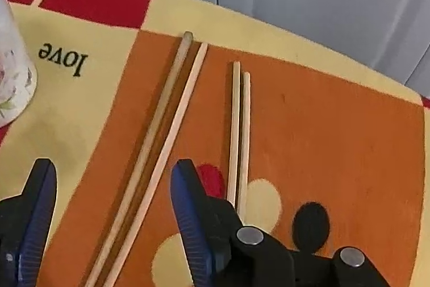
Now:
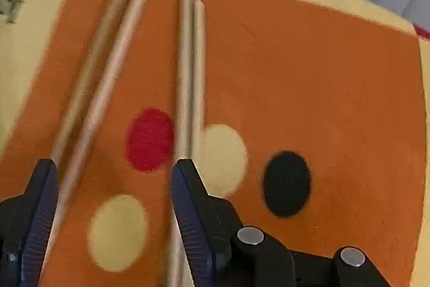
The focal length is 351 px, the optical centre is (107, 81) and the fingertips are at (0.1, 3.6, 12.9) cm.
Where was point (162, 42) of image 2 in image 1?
[216, 107]
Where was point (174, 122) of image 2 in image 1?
[225, 177]
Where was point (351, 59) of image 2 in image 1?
[366, 127]
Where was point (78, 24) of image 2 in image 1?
[142, 85]
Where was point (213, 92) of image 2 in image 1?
[257, 152]
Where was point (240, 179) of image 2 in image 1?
[275, 224]
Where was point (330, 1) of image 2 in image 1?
[351, 75]
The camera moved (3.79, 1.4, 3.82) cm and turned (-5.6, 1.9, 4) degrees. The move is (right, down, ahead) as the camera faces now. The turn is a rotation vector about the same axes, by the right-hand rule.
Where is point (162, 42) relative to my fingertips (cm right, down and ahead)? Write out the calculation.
Same point in image 1: (216, 107)
Lens distortion: small
Corrected for the turn = (216, 107) rotated by (5.6, -1.9, -4) degrees = (204, 65)
Disparity in x = 204 − 162 = 42 px
Pixels from centre = 204 − 107 = 97 px
Depth = (focal length × move right − pixels from centre × move ahead) / disparity = (351 × 3.79 − 97 × 3.82) / 42 = (1330.29 − 370.54) / 42 = 959.75 / 42 = 22.9 cm
Right of the camera = (x − centre x) × depth / focal length = (162 − 107) × 22.9 / 351 = 3.6 cm
Down from the camera = (y − centre y) × depth / focal length = (42 − 81) × 22.9 / 351 = -2.5 cm
From the fingertips = (right, down, depth) − fingertips = (3.6, -2.5, 22.9) − (0.1, 3.6, 12.9) = (3.5, -6.1, 10.0) cm
Would closing now pinch that exact spot? no
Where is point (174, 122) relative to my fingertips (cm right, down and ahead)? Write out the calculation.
Same point in image 1: (225, 177)
Lens distortion: too large to triangulate
Estimated depth ≈ 19.2 cm
Right of the camera = (x − centre x) × depth / focal length = (174 − 107) × 19.2 / 351 = 3.7 cm
Down from the camera = (y − centre y) × depth / focal length = (122 − 81) × 19.2 / 351 = 2.2 cm
From the fingertips = (right, down, depth) − fingertips = (3.7, 2.2, 19.2) − (0.1, 3.6, 12.9) = (3.6, -1.4, 6.3) cm
Would closing now pinch that exact spot? no
